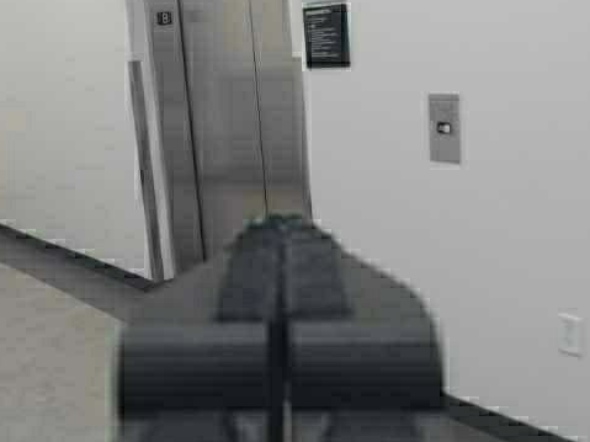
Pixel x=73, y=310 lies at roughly 360.7 cm from the camera.
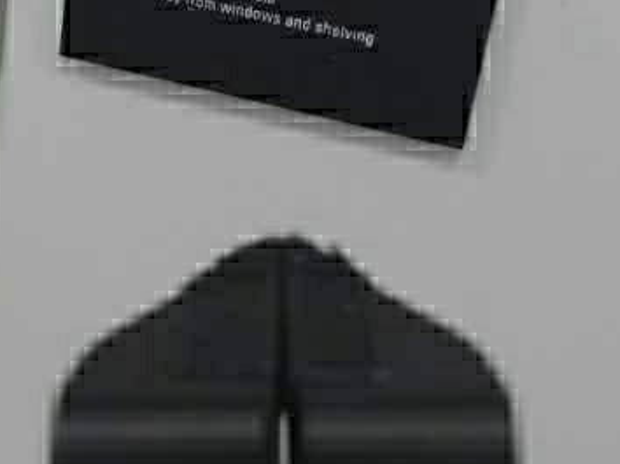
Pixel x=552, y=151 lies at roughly 51.1 cm from the camera.
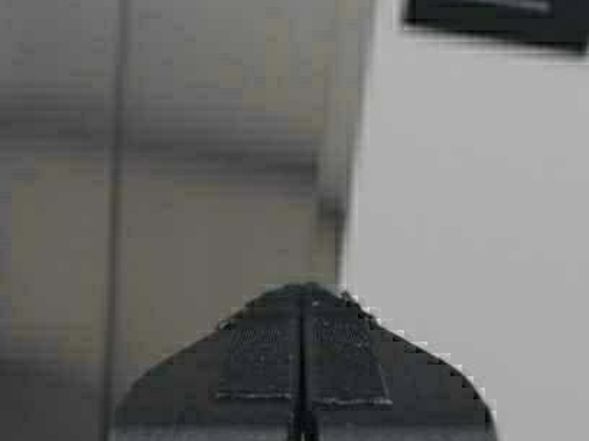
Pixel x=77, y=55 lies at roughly 154.2 cm from the camera.
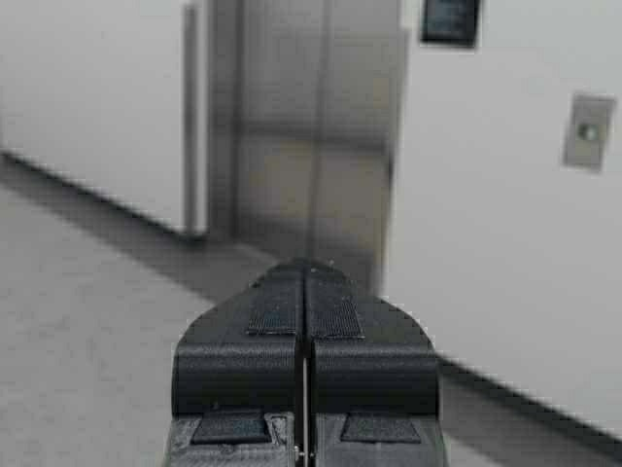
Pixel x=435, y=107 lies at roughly 198.2 cm from the camera.
